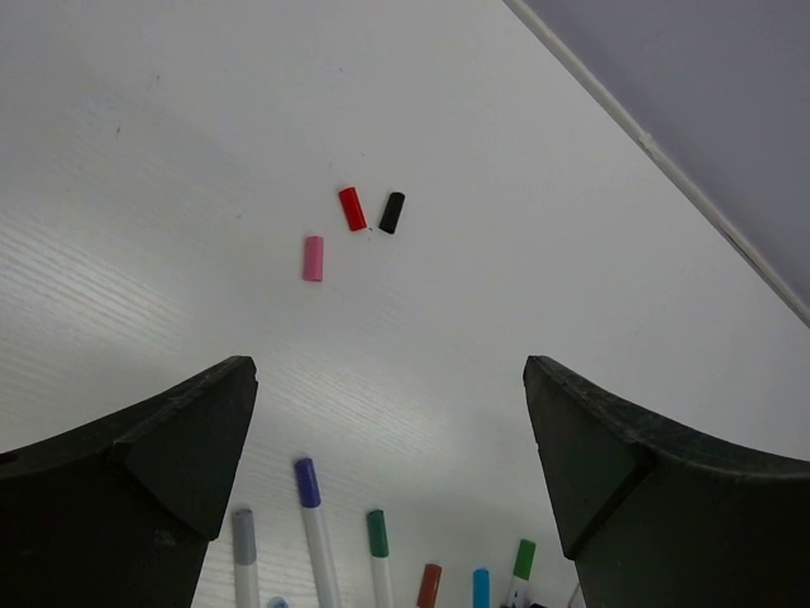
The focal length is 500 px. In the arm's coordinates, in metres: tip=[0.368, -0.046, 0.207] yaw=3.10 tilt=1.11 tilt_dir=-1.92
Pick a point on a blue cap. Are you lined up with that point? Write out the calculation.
Blue cap: pixel (305, 468)
Spot straight below the gripper: (243, 371)
Error right in the picture ≈ 0.042 m
Error up in the picture ≈ -0.063 m
Picture right, in the arm's axes = (cos(yaw), sin(yaw)) = (cos(3.10), sin(3.10)) = (-0.999, 0.042)
Picture up, in the arm's axes = (-sin(yaw), cos(yaw)) = (-0.042, -0.999)
Move = error right × picture right + error up × picture up = 0.042 × (-0.999, 0.042) + (-0.063) × (-0.042, -0.999) = (-0.039, 0.065) m
Goal = tip + move = (0.368, -0.046) + (-0.039, 0.065) = (0.329, 0.019) m
Length of the move = √((-0.039)² + 0.065²) = 0.076 m
Lined up (within 0.02 m)? 0.076 ≥ 0.02, so no
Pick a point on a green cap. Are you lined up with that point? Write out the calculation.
Green cap: pixel (377, 538)
Spot straight below the gripper: (243, 371)
Error right in the picture ≈ 0.096 m
Error up in the picture ≈ -0.117 m
Picture right, in the arm's axes = (cos(yaw), sin(yaw)) = (cos(3.10), sin(3.10)) = (-0.999, 0.042)
Picture up, in the arm's axes = (-sin(yaw), cos(yaw)) = (-0.042, -0.999)
Move = error right × picture right + error up × picture up = 0.096 × (-0.999, 0.042) + (-0.117) × (-0.042, -0.999) = (-0.091, 0.121) m
Goal = tip + move = (0.368, -0.046) + (-0.091, 0.121) = (0.277, 0.075) m
Length of the move = √((-0.091)² + 0.121²) = 0.151 m
Lined up (within 0.02 m)? 0.151 ≥ 0.02, so no
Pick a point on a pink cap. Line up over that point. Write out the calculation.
Pink cap: pixel (313, 246)
Spot straight below the gripper: (243, 371)
Error right in the picture ≈ 0.042 m
Error up in the picture ≈ 0.085 m
Picture right, in the arm's axes = (cos(yaw), sin(yaw)) = (cos(3.10), sin(3.10)) = (-0.999, 0.042)
Picture up, in the arm's axes = (-sin(yaw), cos(yaw)) = (-0.042, -0.999)
Move = error right × picture right + error up × picture up = 0.042 × (-0.999, 0.042) + 0.085 × (-0.042, -0.999) = (-0.046, -0.083) m
Goal = tip + move = (0.368, -0.046) + (-0.046, -0.083) = (0.322, -0.129) m
Length of the move = √((-0.046)² + (-0.083)²) = 0.095 m
Lined up already (within 0.02 m)? 0.095 ≥ 0.02, so no
